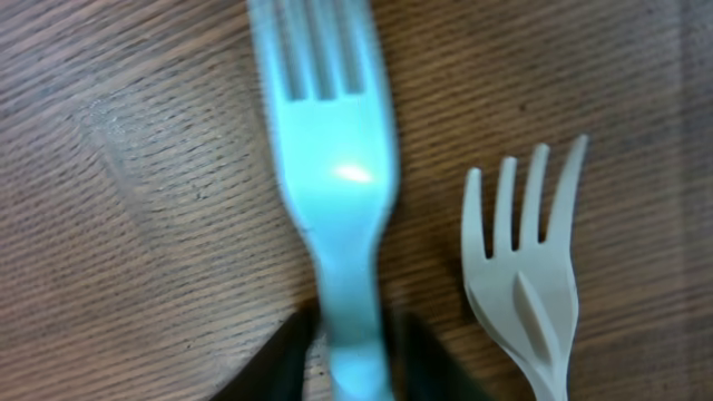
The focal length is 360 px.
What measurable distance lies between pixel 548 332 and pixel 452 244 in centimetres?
3.7

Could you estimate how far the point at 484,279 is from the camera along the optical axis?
9.2cm

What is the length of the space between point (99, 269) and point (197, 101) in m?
0.053

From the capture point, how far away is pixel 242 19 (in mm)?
76

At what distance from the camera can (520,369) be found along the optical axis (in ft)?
0.334

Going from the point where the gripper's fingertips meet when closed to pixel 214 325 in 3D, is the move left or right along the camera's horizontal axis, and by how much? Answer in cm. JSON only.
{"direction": "left", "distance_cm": 3.8}

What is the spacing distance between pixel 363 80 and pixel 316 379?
0.083 m

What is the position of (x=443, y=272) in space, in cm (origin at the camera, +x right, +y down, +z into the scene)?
(2.2, 1.8, 9.2)

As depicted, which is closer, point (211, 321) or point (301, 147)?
point (301, 147)

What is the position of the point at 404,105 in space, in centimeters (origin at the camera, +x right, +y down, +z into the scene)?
(1.1, -2.1, 8.1)

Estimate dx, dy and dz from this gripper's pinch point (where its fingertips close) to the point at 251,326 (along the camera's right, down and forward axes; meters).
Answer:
(-0.028, 0.001, 0.004)

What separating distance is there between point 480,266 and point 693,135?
5.6cm

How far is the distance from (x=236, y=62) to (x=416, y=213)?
0.053 m

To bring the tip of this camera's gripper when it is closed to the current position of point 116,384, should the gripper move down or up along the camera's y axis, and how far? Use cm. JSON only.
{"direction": "down", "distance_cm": 2.1}

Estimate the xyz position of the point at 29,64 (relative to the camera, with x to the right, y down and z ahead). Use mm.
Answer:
(-73, -31, 80)

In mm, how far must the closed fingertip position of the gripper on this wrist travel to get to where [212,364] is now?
44

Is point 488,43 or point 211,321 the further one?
point 211,321

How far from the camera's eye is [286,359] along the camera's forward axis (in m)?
0.069

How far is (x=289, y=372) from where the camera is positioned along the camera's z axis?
7.1cm

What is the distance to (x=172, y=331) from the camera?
0.100 metres

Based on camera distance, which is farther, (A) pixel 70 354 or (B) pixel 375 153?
(A) pixel 70 354

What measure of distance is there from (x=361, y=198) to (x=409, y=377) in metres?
0.041

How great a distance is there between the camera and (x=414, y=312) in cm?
9.6

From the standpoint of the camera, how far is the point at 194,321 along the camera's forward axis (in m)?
0.099

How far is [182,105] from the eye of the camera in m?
0.082
